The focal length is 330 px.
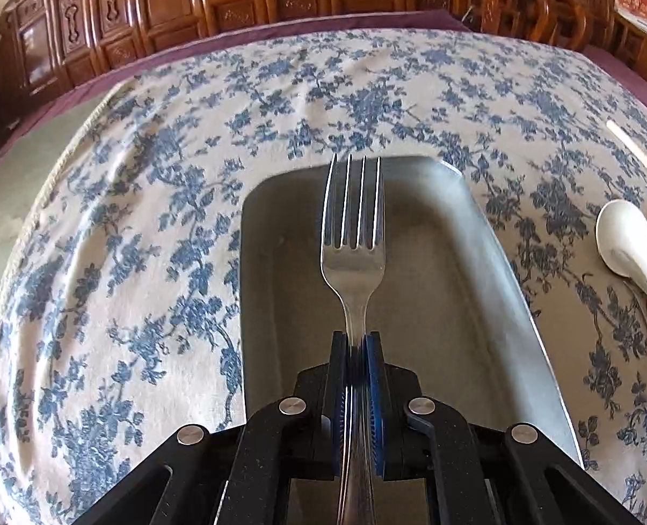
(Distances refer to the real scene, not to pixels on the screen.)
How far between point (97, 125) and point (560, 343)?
59.5cm

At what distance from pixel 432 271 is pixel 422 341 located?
4.6 cm

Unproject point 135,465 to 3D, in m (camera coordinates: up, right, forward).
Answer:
(-0.118, -0.115, 0.145)

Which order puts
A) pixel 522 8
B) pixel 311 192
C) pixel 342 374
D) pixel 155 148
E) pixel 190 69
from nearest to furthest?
pixel 342 374
pixel 311 192
pixel 155 148
pixel 190 69
pixel 522 8

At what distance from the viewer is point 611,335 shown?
0.15 m

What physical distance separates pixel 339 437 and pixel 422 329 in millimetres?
113

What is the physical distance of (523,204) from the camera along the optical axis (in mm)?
222

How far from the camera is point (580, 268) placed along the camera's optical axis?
185mm

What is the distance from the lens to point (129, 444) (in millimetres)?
152

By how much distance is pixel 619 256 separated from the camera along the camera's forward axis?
0.18 metres

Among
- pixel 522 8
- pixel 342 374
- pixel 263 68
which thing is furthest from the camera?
pixel 522 8

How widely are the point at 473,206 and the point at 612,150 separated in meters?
0.29

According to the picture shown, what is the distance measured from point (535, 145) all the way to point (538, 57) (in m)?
0.34

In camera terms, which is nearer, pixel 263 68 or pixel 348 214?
pixel 348 214

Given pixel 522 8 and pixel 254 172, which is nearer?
pixel 254 172

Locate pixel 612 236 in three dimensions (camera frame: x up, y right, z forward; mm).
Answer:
(20, 217, 178)

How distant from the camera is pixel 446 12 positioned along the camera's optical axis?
2.826 feet

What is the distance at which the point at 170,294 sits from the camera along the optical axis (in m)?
0.21

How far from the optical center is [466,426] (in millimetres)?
68

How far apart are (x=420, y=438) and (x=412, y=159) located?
0.498ft

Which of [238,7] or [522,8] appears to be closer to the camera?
[522,8]

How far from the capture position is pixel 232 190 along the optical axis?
25.7 cm

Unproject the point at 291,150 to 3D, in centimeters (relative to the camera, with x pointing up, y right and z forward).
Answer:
(9.8, -2.9, 27.8)
